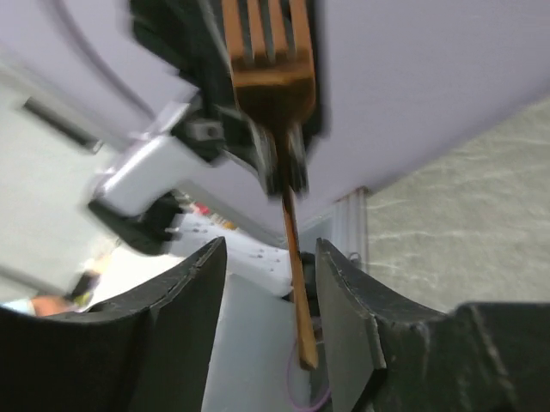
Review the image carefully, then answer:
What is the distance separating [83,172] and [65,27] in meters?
2.540

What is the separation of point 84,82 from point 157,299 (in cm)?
77.8

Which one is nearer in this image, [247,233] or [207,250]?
[207,250]

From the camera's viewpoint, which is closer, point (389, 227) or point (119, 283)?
point (389, 227)

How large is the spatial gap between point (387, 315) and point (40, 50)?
0.836m

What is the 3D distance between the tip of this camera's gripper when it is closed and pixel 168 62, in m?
0.189

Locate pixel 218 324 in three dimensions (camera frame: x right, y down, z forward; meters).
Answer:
(-0.176, 0.339, 0.948)

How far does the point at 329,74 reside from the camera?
60.6 centimetres

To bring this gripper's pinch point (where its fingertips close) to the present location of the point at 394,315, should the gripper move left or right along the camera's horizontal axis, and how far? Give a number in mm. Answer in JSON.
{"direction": "right", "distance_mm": 28}

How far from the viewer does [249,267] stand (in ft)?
1.649

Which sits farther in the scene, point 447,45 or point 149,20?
point 447,45

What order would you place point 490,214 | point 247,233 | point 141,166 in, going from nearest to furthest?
1. point 141,166
2. point 490,214
3. point 247,233

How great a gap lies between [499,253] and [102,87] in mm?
781

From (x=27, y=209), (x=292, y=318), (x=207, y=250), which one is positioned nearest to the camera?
(x=207, y=250)

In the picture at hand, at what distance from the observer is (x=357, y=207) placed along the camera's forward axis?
0.764 meters

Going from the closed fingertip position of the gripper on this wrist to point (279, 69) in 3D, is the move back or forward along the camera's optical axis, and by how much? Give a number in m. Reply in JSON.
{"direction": "back", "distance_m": 0.022}

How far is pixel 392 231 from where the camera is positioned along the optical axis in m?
0.642

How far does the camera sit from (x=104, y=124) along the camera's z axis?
2.502 ft

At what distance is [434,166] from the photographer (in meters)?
0.654

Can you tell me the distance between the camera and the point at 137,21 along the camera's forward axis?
23.9 centimetres

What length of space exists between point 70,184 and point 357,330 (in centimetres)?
322.0

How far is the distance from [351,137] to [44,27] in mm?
622

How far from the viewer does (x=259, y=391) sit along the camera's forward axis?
667mm

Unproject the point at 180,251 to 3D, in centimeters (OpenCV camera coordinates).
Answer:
(-14.1, 6.7, 47.5)

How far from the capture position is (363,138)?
69.3 centimetres

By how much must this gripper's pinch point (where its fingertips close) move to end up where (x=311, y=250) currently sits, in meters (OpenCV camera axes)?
(0.077, 0.091, 0.659)

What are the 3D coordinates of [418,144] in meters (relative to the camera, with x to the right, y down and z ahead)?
(0.277, -0.121, 0.683)
